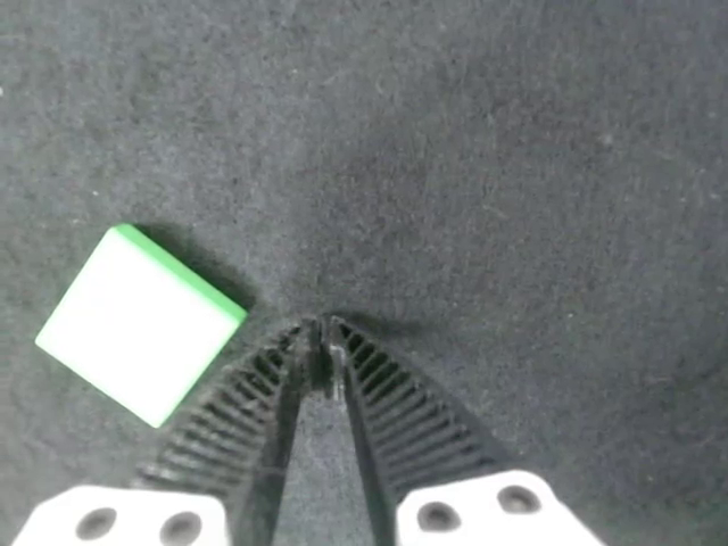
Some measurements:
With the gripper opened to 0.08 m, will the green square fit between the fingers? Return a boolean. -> True
